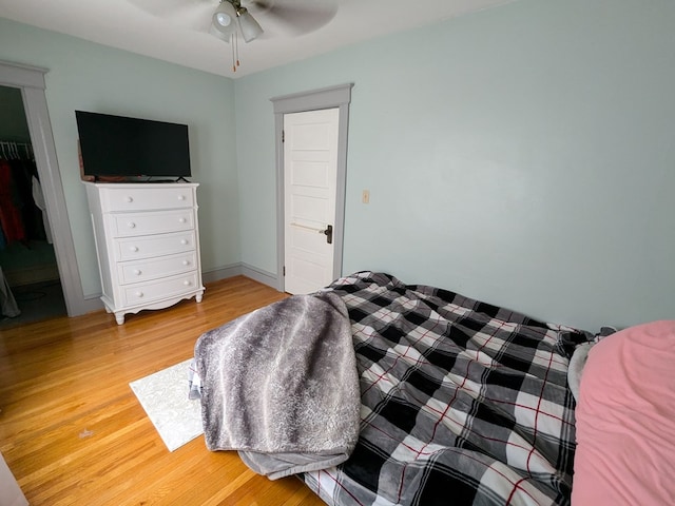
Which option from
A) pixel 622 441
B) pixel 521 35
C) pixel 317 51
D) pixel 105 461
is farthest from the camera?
pixel 317 51

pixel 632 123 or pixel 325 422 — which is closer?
pixel 325 422

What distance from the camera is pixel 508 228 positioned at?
6.28ft

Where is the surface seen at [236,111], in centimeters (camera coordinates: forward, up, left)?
(363, 172, 122)

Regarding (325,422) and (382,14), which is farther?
(382,14)

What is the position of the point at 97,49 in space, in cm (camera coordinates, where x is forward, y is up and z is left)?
(260, 177, 209)

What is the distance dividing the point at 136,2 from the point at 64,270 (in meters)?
2.34

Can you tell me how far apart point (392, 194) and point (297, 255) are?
4.48 ft

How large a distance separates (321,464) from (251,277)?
3.18 m

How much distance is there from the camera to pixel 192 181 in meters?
3.44

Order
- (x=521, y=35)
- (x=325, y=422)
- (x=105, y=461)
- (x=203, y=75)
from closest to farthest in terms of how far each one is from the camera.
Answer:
(x=325, y=422), (x=105, y=461), (x=521, y=35), (x=203, y=75)

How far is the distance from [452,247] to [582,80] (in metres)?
1.14

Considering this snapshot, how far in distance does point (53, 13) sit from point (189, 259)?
204 centimetres

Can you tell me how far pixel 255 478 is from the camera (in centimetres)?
138

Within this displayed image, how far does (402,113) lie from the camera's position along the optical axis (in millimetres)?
2248

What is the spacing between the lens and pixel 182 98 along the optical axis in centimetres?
318

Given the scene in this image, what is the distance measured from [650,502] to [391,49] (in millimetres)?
2614

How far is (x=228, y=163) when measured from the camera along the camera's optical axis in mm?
3693

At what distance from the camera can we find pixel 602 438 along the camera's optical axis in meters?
0.88

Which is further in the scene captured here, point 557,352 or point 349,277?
point 349,277

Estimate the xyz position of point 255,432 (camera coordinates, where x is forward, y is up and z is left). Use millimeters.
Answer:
(1251, -753, 342)

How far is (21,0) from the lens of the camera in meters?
1.92

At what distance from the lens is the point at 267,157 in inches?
133
